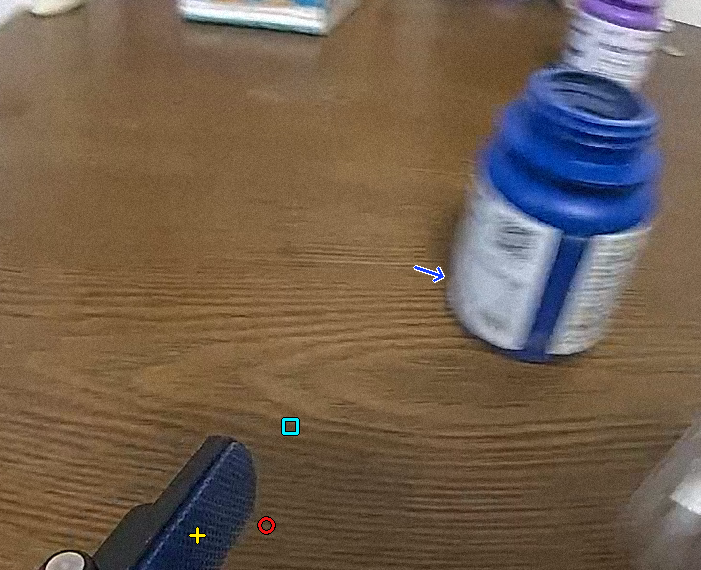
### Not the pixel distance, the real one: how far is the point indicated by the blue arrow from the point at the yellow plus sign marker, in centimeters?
Best guess: 18.3cm.

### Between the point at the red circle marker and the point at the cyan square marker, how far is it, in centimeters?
Best guess: 3.8cm.

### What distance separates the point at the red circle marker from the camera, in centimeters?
Around 17.4cm.

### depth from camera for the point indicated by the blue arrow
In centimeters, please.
25.6cm from the camera.

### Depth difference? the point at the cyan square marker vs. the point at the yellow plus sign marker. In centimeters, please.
Around 10.9cm, I think.

